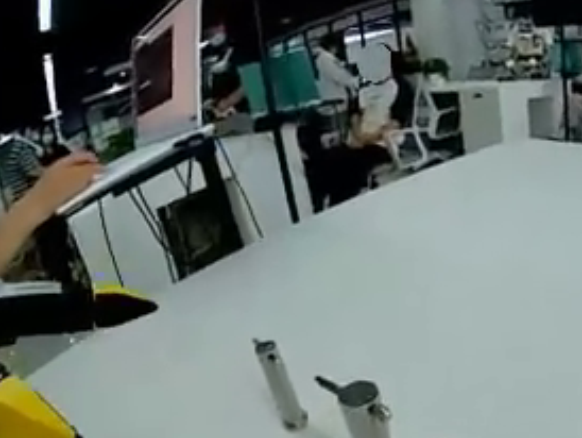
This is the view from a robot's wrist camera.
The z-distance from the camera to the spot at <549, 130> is 341.7 centimetres.
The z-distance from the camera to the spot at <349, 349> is 34.1 centimetres.
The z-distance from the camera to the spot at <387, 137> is 249.4 centimetres.
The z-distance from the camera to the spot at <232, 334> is 41.6 centimetres.
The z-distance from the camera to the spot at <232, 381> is 34.3 centimetres.
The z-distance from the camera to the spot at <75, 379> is 42.4 centimetres.
